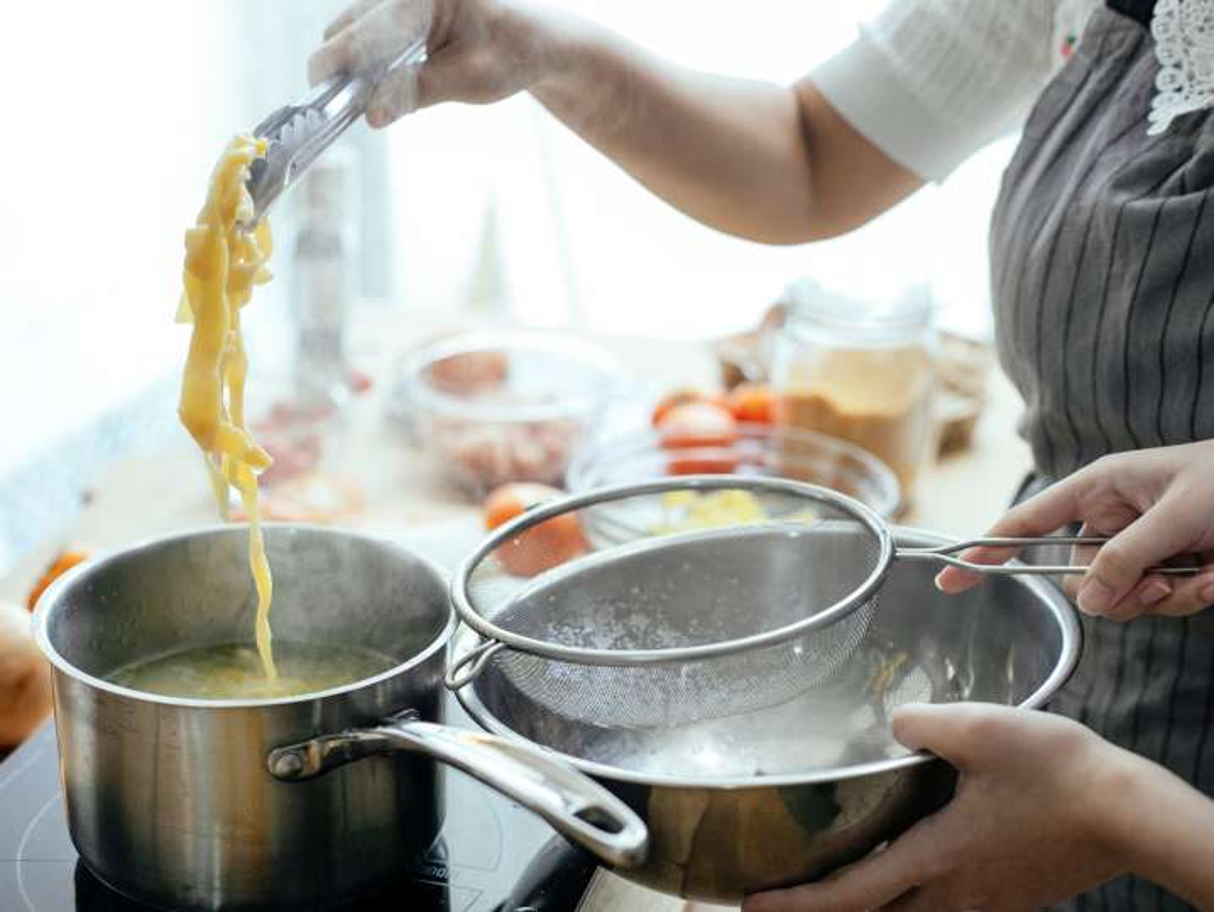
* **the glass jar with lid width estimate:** 0.12 m
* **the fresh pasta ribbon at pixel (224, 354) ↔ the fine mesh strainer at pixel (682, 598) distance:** 0.25 m
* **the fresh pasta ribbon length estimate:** 0.23 m
